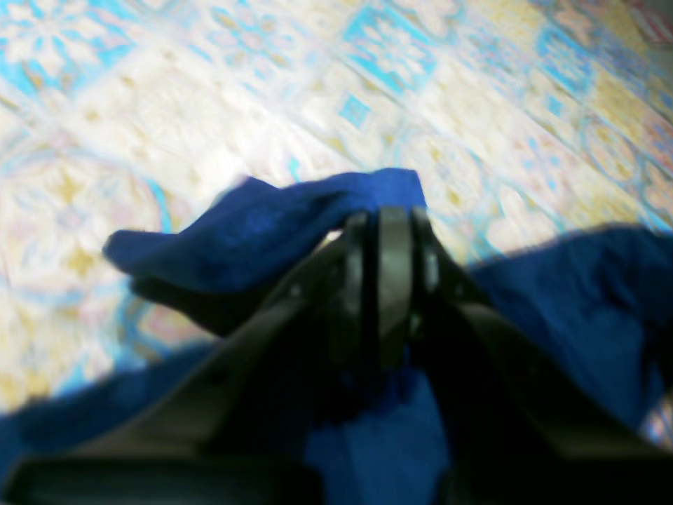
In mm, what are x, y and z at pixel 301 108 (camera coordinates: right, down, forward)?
(-25, -106, 287)

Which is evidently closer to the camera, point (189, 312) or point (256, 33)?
point (189, 312)

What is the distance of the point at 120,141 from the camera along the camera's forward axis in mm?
238

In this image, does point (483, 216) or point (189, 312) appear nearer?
point (189, 312)

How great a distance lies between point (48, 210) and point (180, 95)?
0.102 m

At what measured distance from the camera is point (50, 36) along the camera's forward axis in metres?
0.247

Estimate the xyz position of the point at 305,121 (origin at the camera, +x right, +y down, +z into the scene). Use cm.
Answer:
(-2.2, -9.5, 28.4)

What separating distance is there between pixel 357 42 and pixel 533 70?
23.0cm

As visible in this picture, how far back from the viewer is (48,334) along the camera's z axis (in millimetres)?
197

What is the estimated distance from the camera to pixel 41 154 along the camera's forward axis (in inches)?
8.76

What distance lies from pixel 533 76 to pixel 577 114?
7.3cm

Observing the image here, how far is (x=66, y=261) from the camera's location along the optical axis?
209mm

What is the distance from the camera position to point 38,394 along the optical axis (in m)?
0.189

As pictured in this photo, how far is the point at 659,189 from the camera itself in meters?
0.440

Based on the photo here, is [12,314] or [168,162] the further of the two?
[168,162]

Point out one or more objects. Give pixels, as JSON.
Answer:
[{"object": "dark navy-blue knit T-shirt", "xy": [268, 224]}]

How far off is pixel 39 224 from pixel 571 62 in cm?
56.9

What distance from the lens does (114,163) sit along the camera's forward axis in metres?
0.233
